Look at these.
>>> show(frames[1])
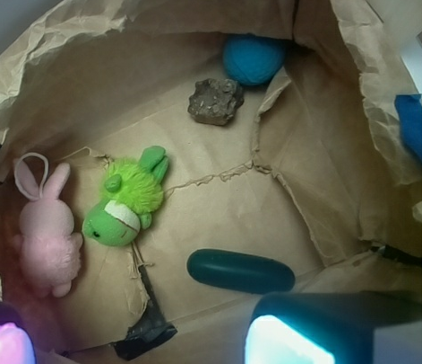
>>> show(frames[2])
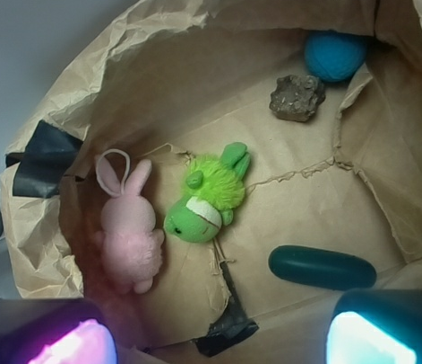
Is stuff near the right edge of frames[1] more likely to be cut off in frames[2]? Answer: yes
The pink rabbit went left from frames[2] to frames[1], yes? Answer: yes
